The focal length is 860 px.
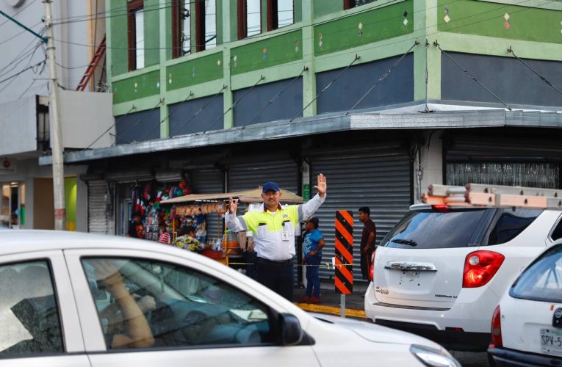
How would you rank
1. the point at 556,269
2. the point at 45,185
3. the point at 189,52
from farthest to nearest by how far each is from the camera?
the point at 45,185 → the point at 189,52 → the point at 556,269

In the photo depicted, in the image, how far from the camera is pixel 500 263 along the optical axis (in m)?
8.09

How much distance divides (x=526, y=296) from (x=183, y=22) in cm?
1898

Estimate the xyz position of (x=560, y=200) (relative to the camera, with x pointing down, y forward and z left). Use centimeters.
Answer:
(11, 583, -190)

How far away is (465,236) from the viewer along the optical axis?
8375mm

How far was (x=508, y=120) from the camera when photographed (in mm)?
15391

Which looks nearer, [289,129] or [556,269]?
[556,269]

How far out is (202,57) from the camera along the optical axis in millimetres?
23062

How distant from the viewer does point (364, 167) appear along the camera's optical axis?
18.2 meters

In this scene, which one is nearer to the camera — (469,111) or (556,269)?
(556,269)

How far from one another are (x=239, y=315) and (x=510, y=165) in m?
14.0

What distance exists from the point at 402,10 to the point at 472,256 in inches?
384

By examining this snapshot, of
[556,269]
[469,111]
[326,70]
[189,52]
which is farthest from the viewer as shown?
[189,52]

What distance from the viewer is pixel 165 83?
81.1ft

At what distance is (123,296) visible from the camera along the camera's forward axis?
4.11 m

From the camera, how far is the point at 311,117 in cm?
1898

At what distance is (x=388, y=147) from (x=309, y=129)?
1.67m

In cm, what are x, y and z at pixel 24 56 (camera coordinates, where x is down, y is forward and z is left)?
(-459, 3091, 924)

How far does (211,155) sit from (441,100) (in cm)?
784

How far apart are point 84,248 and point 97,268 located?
11cm

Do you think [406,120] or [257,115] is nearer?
[406,120]

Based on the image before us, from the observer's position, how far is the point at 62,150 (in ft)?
75.5

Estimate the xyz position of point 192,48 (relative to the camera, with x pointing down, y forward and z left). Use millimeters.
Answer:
(-3739, 23656, 2452)
